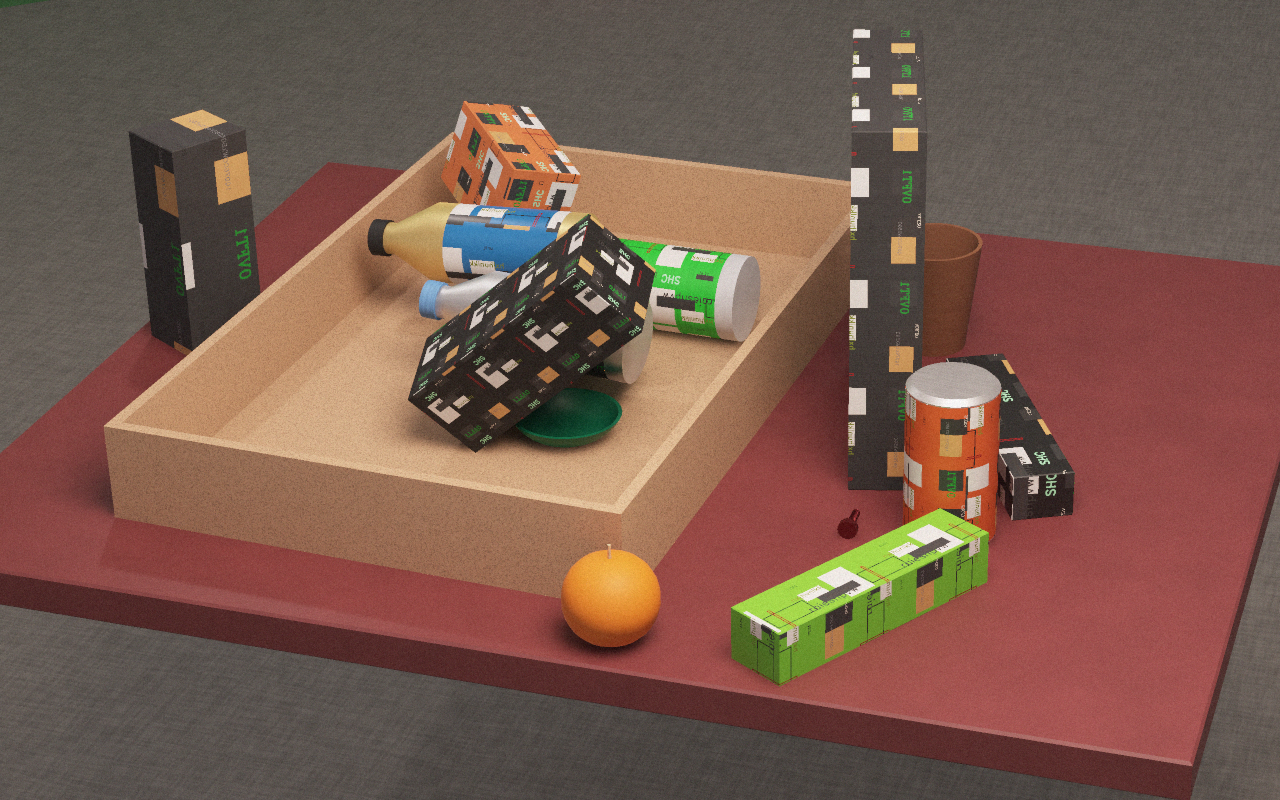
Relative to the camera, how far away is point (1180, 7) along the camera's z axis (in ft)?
16.671

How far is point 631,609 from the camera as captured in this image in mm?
1859

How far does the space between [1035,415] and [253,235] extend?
25.76 inches

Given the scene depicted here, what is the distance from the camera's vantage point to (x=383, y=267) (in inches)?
95.00

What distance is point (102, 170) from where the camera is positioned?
14.806ft

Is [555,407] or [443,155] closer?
[555,407]

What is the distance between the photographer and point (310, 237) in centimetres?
251.4

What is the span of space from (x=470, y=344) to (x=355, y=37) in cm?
304.9

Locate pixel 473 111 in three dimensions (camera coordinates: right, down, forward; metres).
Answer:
(-0.139, -0.241, 2.367)

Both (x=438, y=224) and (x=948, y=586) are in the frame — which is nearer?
(x=948, y=586)

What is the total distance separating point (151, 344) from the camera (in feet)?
7.632

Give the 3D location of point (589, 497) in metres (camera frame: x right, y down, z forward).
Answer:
(-0.037, 0.071, 2.070)

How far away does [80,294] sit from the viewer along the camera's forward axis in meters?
4.091

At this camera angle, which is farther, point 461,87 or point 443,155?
point 461,87

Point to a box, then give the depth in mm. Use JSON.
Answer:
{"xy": [533, 334], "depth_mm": 2051}

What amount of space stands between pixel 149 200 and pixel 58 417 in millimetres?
192

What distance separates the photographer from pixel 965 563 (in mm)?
1930

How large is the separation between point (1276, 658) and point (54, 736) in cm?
134.6
